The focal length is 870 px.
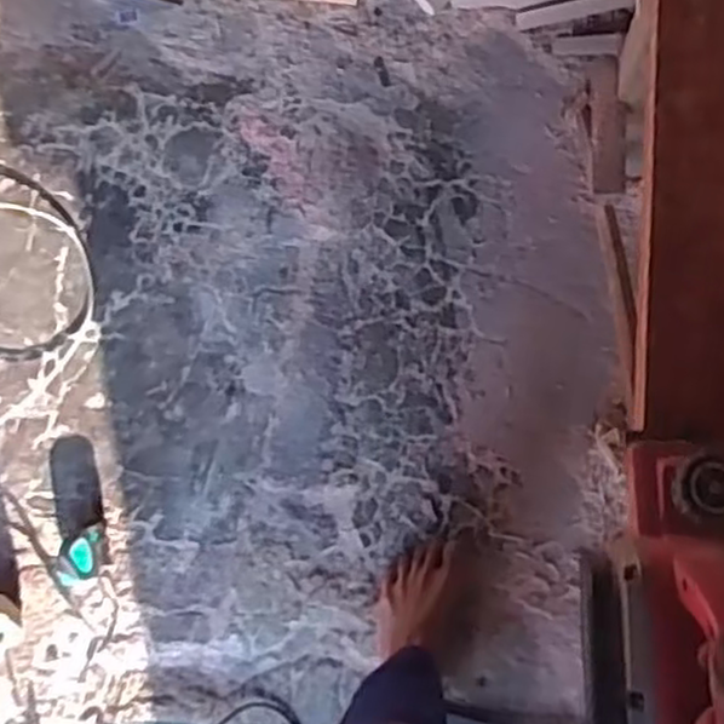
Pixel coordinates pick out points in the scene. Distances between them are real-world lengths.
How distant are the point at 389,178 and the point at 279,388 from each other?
0.383 metres

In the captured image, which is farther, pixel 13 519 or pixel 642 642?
pixel 13 519

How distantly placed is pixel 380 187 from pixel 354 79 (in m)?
0.213

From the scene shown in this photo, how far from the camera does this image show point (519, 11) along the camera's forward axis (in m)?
1.449

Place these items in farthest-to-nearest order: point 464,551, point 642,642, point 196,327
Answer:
point 196,327 > point 464,551 > point 642,642

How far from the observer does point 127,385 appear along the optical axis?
1.404m

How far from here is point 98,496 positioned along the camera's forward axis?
1.361 metres

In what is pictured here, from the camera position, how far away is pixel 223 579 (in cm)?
131.9

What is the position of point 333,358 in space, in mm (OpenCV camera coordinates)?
(-38, -10, 1370)

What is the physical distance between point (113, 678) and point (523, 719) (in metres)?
0.563

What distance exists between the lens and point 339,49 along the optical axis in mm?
1490

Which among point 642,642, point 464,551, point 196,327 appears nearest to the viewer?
point 642,642

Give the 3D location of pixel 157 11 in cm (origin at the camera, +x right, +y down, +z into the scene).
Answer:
(-36.0, -62.7, 154.1)

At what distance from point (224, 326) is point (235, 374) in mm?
81

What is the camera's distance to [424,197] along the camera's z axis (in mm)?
1419

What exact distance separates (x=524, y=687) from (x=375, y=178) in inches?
31.18

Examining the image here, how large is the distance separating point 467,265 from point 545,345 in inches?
7.05

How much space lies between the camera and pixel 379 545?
4.318ft

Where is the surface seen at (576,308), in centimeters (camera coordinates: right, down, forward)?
(34.3, -8.7, 135.4)

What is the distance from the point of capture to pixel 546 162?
1.402 m

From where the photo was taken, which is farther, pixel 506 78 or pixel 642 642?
pixel 506 78

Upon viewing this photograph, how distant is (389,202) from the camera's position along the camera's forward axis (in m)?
1.419

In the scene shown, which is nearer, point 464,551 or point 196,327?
point 464,551
